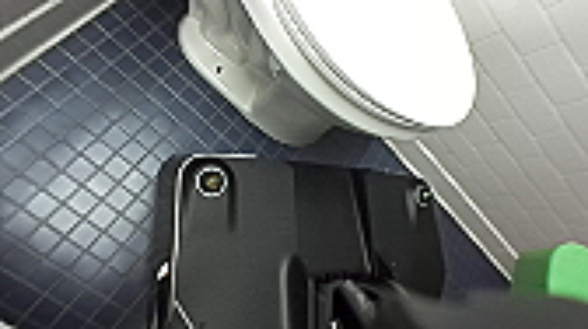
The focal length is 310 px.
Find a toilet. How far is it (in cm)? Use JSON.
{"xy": [320, 64], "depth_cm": 47.7}
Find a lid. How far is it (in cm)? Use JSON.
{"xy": [390, 43], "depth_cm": 54.1}
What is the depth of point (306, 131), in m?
0.92
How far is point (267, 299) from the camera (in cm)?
54.9
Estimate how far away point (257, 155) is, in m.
0.92
